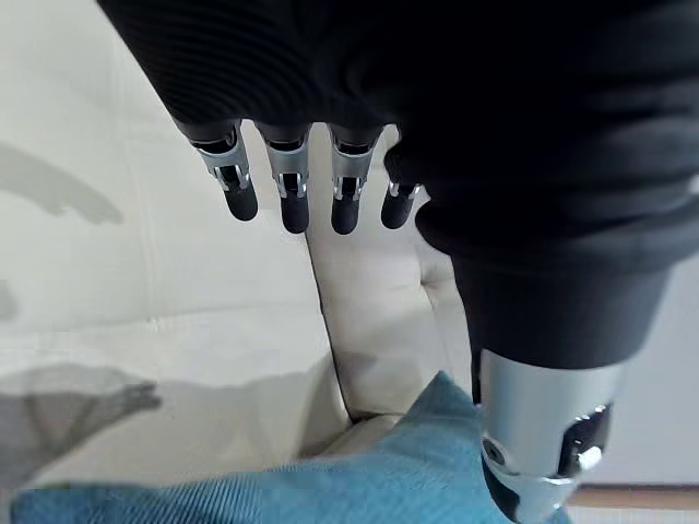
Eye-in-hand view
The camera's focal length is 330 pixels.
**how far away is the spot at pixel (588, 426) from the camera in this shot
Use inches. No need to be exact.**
3 inches.

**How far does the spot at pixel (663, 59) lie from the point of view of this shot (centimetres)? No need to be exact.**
4 centimetres.

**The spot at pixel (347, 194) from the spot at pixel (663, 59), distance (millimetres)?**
139 millimetres.

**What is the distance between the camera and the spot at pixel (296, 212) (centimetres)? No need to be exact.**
19 centimetres.

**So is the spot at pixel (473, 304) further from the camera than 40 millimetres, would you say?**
Yes.

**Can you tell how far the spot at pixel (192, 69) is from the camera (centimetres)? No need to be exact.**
7 centimetres.

